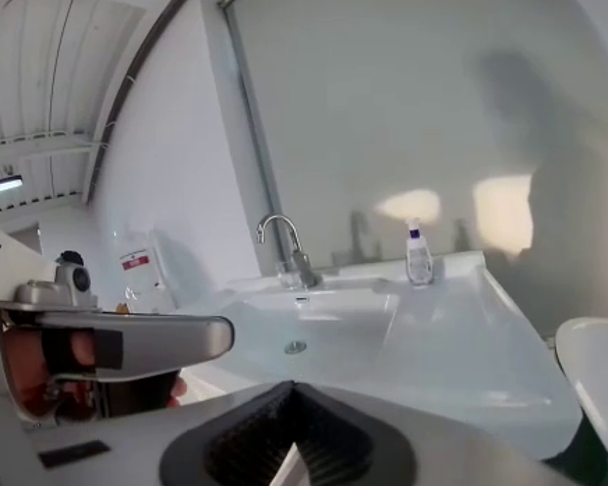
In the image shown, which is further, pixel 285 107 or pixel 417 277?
pixel 285 107

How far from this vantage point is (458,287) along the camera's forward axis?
391mm

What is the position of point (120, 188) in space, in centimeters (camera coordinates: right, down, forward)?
(-177.0, -60.7, 169.9)

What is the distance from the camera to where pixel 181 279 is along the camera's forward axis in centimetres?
124.5

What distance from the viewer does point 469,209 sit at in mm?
551

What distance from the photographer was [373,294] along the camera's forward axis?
1.624ft

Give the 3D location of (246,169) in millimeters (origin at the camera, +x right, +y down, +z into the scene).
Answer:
(-239, -313, 868)

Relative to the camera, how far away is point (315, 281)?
64.6 cm

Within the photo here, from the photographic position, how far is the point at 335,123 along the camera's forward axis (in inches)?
28.83

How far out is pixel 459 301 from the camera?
1.096 ft

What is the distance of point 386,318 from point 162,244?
4.825 ft

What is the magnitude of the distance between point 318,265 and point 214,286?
23.11 inches

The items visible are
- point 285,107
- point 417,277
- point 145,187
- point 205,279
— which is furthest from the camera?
point 145,187

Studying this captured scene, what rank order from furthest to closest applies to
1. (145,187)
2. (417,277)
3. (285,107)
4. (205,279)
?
(145,187) → (205,279) → (285,107) → (417,277)

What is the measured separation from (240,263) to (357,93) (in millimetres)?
802

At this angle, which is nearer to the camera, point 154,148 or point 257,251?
point 257,251

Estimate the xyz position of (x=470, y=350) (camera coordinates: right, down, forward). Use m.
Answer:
(0.213, 0.126, 0.200)

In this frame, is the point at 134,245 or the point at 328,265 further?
the point at 134,245

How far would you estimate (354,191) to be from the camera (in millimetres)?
737

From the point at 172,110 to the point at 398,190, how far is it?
1.24m

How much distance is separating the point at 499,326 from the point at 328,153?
726 mm

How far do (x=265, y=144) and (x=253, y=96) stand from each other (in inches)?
10.05

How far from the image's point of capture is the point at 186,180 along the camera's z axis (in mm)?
1025
